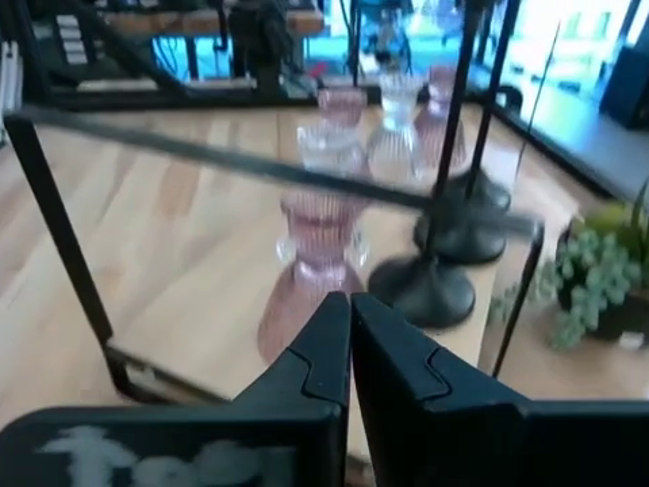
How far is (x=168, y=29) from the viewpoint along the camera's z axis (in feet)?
5.057

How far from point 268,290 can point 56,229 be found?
13.2 centimetres

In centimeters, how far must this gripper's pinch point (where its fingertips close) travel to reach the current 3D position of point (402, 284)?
17.2

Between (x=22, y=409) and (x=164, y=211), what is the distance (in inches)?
9.23

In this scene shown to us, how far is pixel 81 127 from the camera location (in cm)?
16.2

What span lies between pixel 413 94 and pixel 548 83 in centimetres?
425.0

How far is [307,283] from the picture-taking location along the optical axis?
0.736ft

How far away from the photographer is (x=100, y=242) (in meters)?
0.403

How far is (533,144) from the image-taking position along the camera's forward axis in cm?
62.1

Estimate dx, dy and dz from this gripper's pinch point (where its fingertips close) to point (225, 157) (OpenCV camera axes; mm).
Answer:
(-40, -46, 30)

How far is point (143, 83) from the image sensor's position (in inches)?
30.79

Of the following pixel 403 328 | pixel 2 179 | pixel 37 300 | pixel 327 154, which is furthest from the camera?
pixel 2 179

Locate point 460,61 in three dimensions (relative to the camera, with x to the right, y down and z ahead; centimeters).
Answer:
(6.4, -8.5, 20.7)

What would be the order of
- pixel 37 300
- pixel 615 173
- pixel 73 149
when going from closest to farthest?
pixel 37 300
pixel 73 149
pixel 615 173

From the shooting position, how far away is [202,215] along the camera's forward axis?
449 mm

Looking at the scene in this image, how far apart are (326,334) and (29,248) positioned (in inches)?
16.36

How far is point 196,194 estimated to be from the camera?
1.587 feet

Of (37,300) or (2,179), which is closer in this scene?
(37,300)

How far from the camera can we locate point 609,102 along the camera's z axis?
3.333 metres

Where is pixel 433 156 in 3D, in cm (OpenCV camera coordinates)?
(11.2, -9.0, 45.6)

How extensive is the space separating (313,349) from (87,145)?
0.628 meters

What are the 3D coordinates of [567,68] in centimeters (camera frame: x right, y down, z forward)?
(211.7, -152.9, 385.7)

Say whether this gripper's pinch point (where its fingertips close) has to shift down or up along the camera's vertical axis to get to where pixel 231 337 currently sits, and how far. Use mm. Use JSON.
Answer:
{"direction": "down", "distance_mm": 36}

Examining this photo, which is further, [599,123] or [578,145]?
[599,123]

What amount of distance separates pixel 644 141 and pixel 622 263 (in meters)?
3.377

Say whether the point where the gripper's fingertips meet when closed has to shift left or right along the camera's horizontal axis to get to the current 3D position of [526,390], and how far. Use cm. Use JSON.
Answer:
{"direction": "right", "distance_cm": 12.2}

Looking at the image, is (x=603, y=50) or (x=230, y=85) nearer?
(x=230, y=85)
